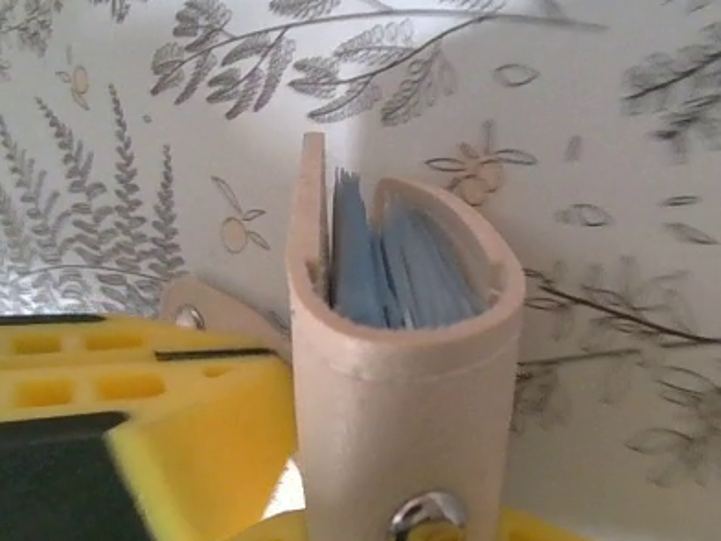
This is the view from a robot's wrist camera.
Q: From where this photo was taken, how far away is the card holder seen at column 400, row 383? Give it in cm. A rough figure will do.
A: 5 cm
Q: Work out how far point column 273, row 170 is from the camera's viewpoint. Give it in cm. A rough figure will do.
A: 15 cm
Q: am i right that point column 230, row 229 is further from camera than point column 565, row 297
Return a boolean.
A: True
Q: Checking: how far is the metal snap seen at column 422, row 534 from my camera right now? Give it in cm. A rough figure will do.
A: 6 cm
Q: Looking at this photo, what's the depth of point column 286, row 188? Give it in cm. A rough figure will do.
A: 14 cm
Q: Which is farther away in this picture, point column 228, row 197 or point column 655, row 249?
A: Point column 228, row 197
